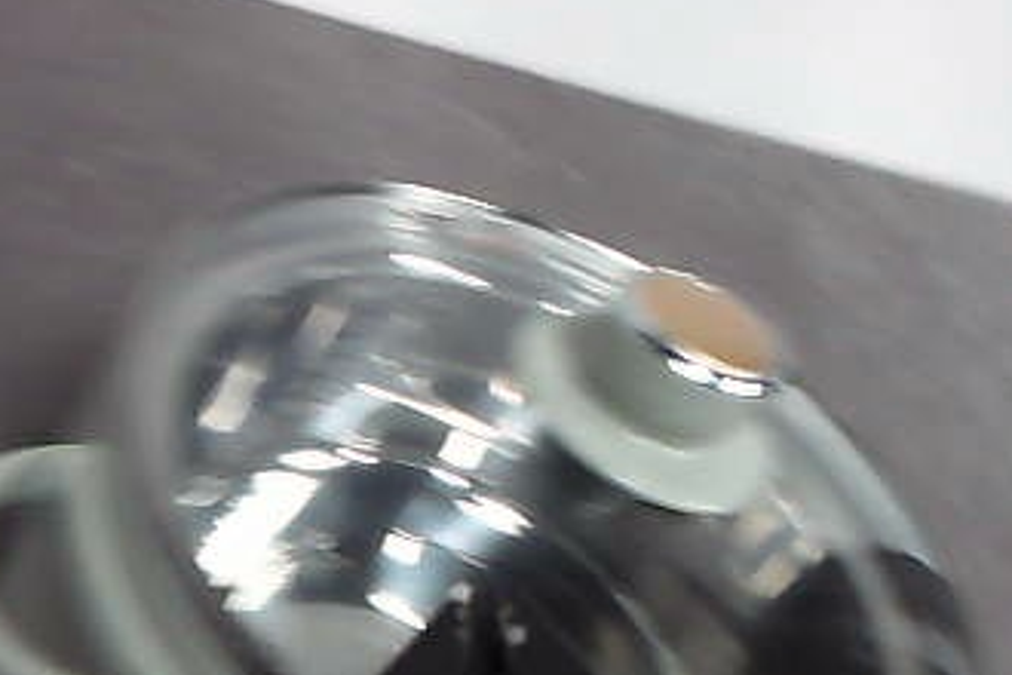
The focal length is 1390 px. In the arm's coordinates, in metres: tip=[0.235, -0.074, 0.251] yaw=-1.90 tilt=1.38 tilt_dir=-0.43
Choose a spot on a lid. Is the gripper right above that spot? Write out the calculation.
Lid: at (406, 400)
Where the gripper would land: below the picture
Offset right in the picture ≈ 0.041 m
Offset up in the picture ≈ 0.252 m
Picture right, in the arm's axes = (cos(yaw), sin(yaw)) = (cos(-1.90), sin(-1.90)) = (-0.323, -0.946)
Picture up, in the arm's axes = (-sin(yaw), cos(yaw)) = (0.946, -0.323)
Move = offset right * picture right + offset up * picture up = 0.041 * (-0.323, -0.946) + 0.252 * (0.946, -0.323) = (0.225, -0.120) m
Goal = tip + move = (0.235, -0.074) + (0.225, -0.120) = (0.460, -0.194) m
Distance to move = sqrt(0.225^2 + (-0.120)^2) = 0.255 m
Lined up (within 0.02 m)? 0.255 >= 0.02, so no
